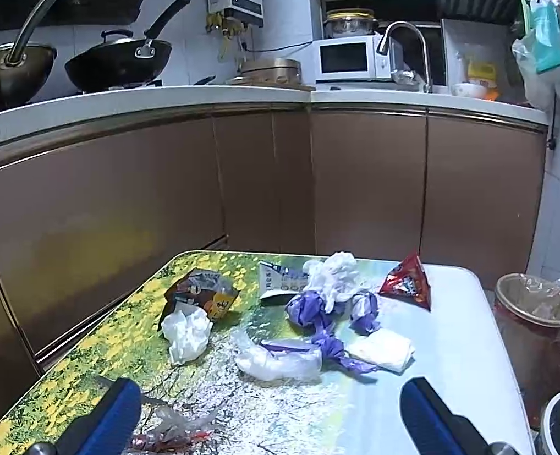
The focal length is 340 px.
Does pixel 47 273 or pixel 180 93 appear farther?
pixel 180 93

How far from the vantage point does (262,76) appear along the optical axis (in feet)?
5.229

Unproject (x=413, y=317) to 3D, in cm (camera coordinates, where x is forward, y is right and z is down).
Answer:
(42.5, 18.5, 11.7)

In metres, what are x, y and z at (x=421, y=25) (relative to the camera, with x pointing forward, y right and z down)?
(1.600, 0.813, -1.218)

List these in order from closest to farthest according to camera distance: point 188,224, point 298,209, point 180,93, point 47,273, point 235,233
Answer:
point 47,273, point 180,93, point 188,224, point 235,233, point 298,209

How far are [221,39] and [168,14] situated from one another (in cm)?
105.4

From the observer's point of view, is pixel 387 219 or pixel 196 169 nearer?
pixel 196 169

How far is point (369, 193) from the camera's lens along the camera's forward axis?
1272 mm

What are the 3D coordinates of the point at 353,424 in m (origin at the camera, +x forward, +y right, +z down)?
(0.271, 0.071, 0.181)

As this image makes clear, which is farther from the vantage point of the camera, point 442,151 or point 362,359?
point 442,151

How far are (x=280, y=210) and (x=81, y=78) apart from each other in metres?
0.763

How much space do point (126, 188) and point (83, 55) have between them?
18.82 inches

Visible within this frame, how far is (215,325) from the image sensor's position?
0.441 metres

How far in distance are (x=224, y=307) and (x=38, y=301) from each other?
30.8cm

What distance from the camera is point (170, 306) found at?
40.2 centimetres

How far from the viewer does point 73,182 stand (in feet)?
1.554

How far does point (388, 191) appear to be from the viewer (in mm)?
1233

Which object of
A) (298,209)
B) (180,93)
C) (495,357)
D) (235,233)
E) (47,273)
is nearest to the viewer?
(495,357)

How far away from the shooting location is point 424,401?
0.282 feet

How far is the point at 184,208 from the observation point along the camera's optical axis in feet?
2.389

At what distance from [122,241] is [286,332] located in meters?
0.360

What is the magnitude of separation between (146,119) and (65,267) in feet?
1.031

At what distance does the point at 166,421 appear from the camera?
28.2 cm
